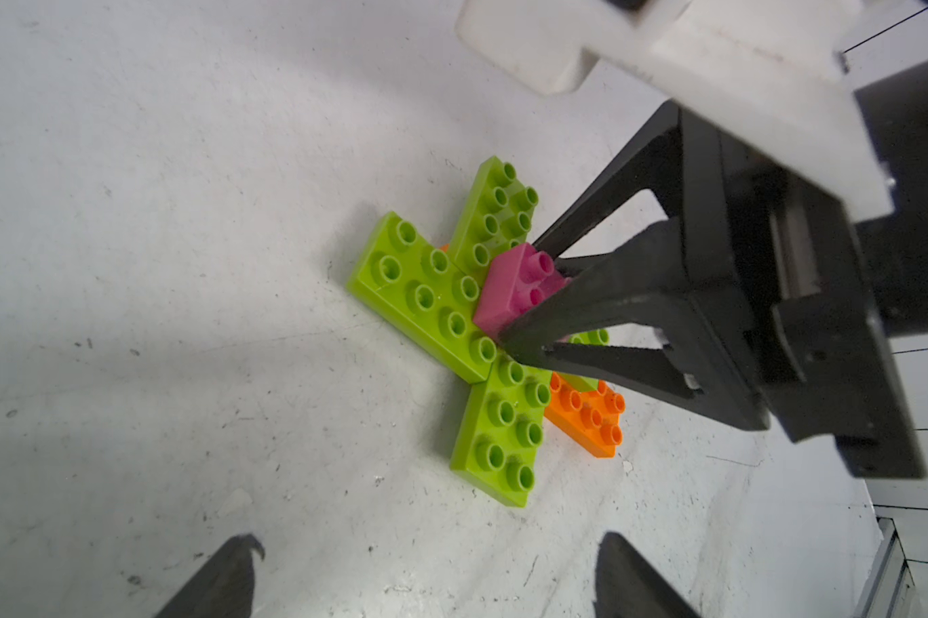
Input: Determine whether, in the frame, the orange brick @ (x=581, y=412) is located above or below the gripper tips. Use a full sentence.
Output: The orange brick @ (x=581, y=412) appears above the gripper tips in the frame.
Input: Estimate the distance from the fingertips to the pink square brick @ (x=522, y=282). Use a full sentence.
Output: The gap from the gripper tips to the pink square brick @ (x=522, y=282) is around 0.103 meters.
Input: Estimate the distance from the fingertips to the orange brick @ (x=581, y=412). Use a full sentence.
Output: The gap from the gripper tips to the orange brick @ (x=581, y=412) is around 0.137 meters.
